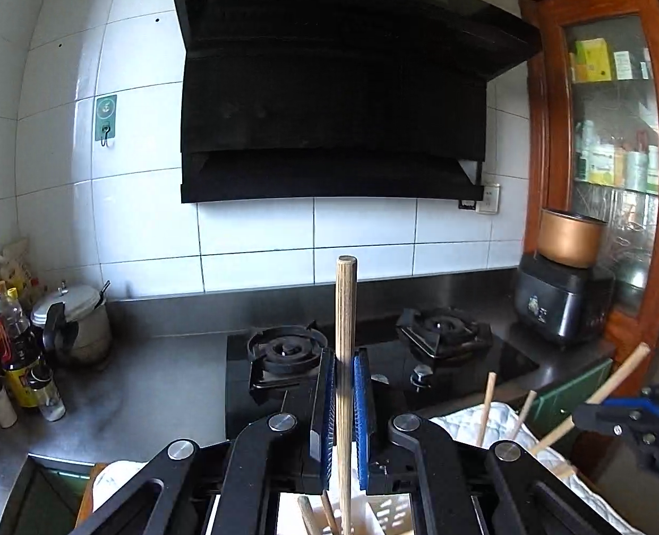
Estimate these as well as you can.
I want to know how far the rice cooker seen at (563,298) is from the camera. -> It's 72.8 centimeters away.
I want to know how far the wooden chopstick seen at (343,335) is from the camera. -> It's 11.4 centimeters away.
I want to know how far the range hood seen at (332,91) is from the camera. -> It's 75.1 centimeters away.
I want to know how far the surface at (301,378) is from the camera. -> It's 68.3 centimeters away.
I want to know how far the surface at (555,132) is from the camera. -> It's 94.0 centimeters away.
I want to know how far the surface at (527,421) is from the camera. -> It's 62.9 centimeters away.
